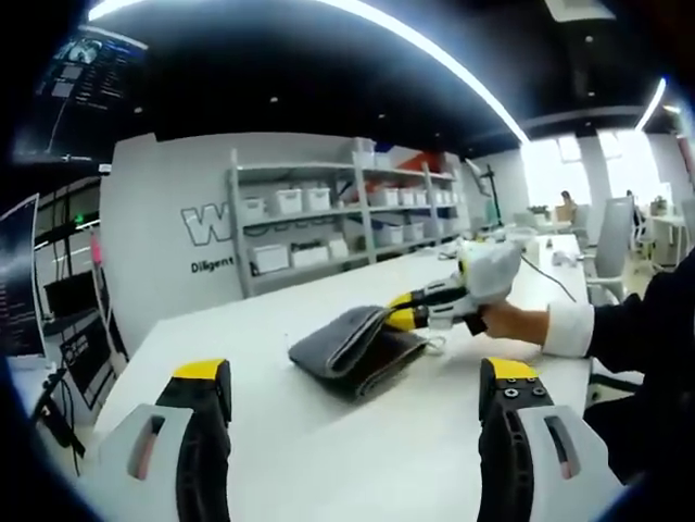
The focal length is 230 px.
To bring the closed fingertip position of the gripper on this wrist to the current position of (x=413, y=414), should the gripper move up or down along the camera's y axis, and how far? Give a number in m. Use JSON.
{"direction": "down", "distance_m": 0.135}

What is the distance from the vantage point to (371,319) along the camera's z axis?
305 millimetres

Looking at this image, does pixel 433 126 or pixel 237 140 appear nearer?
pixel 237 140

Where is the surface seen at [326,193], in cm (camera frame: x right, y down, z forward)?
(-28.4, -75.2, 250.1)

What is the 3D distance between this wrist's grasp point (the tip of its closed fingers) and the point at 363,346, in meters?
0.180

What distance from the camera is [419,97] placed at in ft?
8.469

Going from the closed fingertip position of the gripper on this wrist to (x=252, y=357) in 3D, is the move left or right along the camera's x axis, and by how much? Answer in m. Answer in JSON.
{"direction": "left", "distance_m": 0.210}

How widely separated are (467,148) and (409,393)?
6.040 m

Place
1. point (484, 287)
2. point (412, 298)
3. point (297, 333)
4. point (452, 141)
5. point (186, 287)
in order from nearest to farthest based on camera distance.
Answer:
point (484, 287), point (412, 298), point (297, 333), point (186, 287), point (452, 141)

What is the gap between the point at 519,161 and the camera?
447.2 centimetres

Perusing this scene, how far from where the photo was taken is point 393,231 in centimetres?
329.6

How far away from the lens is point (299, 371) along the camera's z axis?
0.367m

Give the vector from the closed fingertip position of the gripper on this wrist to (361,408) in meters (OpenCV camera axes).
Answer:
(0.015, 0.141, 0.131)

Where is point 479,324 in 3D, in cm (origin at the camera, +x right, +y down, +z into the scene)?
(16.1, 8.1, 25.0)

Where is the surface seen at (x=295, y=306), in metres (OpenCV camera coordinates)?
(-0.199, 0.163, 0.797)

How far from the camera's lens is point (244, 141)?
8.189ft

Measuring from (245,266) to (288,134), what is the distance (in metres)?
2.039

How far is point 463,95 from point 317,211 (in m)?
2.843

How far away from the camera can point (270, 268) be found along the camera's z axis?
2.413 meters

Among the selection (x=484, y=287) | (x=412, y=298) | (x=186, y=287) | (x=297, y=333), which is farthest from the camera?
(x=186, y=287)

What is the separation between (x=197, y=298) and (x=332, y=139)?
3.005 m

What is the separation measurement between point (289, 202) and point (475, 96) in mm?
3230

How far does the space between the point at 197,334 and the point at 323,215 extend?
2.714 m

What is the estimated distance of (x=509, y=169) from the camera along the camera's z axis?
4768 mm

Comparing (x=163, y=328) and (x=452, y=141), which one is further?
(x=452, y=141)

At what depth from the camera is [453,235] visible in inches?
168.87
